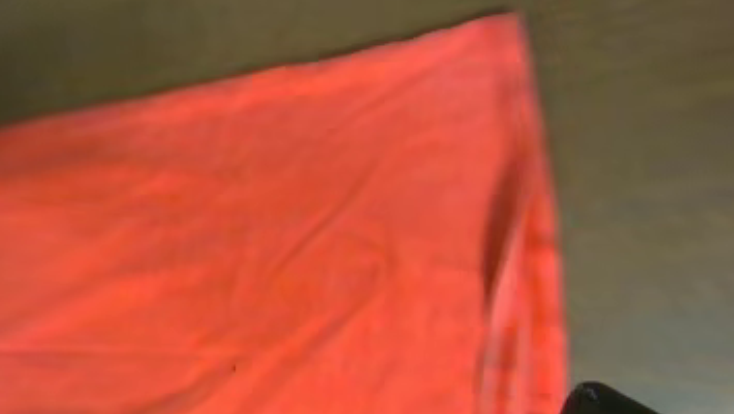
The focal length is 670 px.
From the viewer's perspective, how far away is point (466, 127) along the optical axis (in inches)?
14.01

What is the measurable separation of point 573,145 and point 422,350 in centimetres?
12.5

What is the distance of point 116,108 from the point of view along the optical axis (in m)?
0.38

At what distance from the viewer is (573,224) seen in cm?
34.6

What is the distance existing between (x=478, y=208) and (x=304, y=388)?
0.13 meters

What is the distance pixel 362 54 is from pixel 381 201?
0.264 feet

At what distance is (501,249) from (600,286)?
4.7 cm

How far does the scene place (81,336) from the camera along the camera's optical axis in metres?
0.37

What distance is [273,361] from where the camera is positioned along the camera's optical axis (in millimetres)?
355

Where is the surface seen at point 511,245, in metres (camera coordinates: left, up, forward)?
(-0.068, -0.018, 0.347)

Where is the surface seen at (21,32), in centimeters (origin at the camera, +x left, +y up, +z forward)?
(22.0, 11.2, 39.3)

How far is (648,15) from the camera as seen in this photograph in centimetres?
35.1

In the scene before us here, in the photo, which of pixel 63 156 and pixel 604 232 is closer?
pixel 604 232

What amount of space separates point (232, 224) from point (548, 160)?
0.17 metres

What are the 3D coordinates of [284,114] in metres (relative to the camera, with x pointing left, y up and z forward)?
(0.047, 0.051, 0.368)

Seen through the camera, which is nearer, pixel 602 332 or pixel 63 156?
pixel 602 332

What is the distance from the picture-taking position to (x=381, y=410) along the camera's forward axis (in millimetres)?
348

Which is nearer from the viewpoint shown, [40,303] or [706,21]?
[706,21]

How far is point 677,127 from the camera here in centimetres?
34.5

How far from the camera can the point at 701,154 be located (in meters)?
0.34

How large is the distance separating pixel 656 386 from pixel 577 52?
0.16 metres
